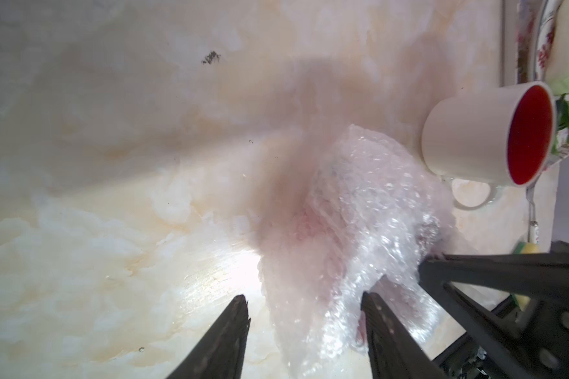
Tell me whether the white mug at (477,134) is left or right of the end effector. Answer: Right.
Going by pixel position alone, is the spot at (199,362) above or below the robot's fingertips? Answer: Below.
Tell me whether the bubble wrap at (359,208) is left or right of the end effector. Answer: Right.
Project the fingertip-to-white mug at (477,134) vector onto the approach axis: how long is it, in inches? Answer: 5 inches.
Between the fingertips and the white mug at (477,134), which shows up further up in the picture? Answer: The white mug at (477,134).
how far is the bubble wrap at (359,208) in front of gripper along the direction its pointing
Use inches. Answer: 2 inches.
